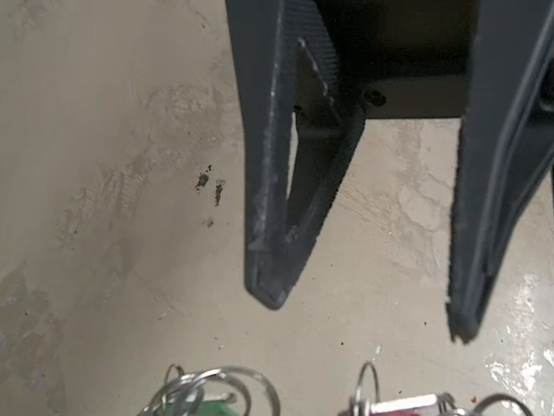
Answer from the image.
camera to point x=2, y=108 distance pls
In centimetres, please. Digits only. 50.7
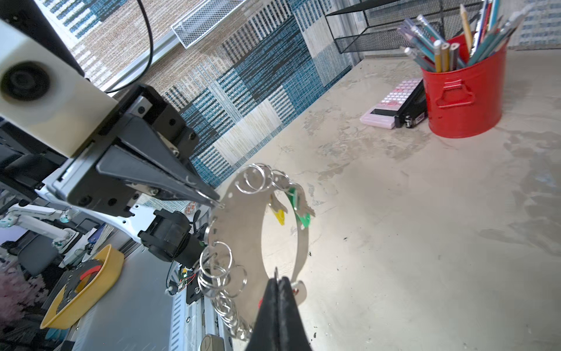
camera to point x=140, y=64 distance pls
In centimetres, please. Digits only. 54.1
